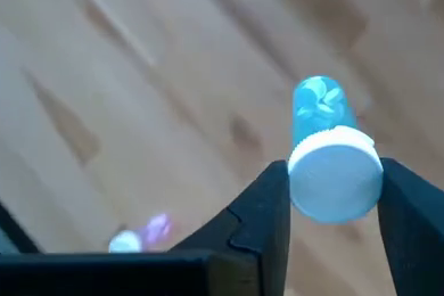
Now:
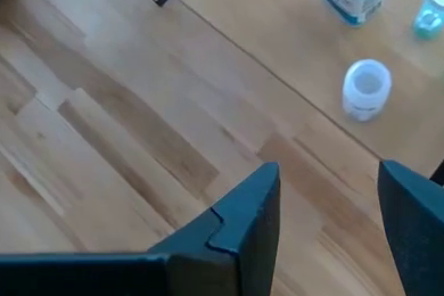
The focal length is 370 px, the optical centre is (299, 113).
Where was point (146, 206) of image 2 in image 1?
[263, 61]
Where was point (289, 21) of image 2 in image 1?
out of view
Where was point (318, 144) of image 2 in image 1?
out of view
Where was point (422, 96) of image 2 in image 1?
out of view
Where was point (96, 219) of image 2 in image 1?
[196, 71]
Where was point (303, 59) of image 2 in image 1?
out of view
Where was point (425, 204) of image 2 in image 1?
on the gripper
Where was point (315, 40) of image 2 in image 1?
out of view
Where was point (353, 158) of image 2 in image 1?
out of view
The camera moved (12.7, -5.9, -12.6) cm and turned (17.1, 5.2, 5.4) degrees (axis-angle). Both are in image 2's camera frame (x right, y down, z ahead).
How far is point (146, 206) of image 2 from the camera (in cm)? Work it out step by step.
Match in image 1: (263, 61)
Lens distortion: small
Corrected for the turn = (263, 61) rotated by (-17.1, -5.2, -5.4) degrees = (229, 178)
Disparity in x = 229 - 146 = 83 px
Pixels from centre = 229 - 299 = -70 px
Depth = (focal length * move right - pixels from centre * move ahead) / disparity = (370 * 12.7 - (-70) * (-12.6)) / 83 = (4699 - 882) / 83 = 3817 / 83 = 46.0 cm
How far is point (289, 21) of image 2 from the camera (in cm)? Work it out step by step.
Match in image 1: out of view, so can't triangulate
Depth by eye: about 33.2 cm
